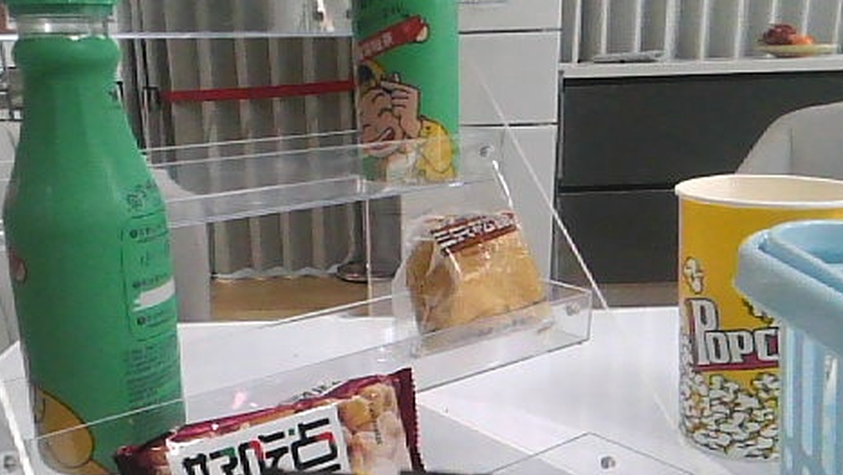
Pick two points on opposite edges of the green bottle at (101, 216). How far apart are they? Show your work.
True span: about 6.2 cm
Edges: (6, 229), (163, 208)
Span in the image = sqrt((163 - 6)^2 + (229 - 208)^2) = 158 px
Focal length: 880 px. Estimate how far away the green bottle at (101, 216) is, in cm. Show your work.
Distance = focal length * true span / span in the image = 880 * 6.2 / 158 = 34.5 cm
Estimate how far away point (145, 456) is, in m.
0.347
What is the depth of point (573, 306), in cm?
54.1
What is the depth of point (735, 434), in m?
0.595
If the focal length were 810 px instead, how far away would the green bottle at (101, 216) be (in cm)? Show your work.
Distance = focal length * true span / span in the image = 810 * 6.2 / 158 = 31.8 cm
